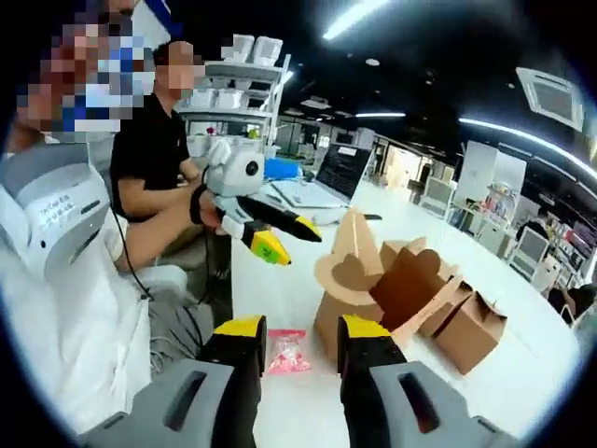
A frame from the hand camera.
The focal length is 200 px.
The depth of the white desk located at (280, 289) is 316 mm.
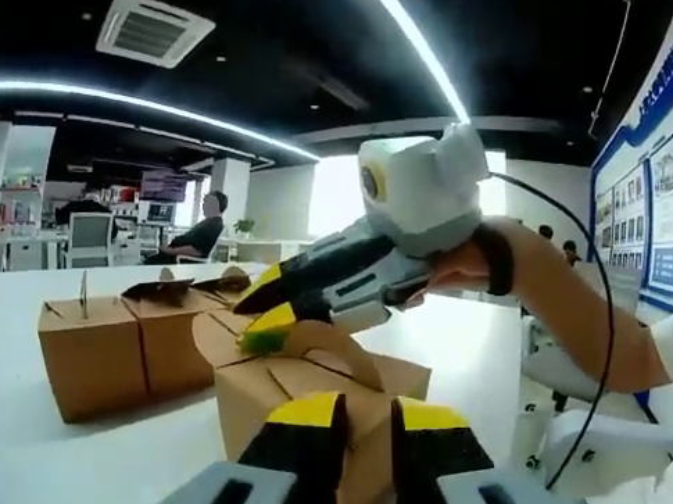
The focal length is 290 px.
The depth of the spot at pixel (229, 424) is 145 mm.
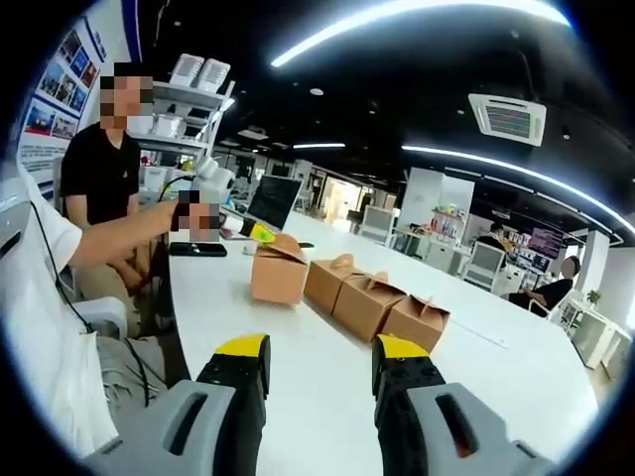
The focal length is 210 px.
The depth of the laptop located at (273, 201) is 933 mm.
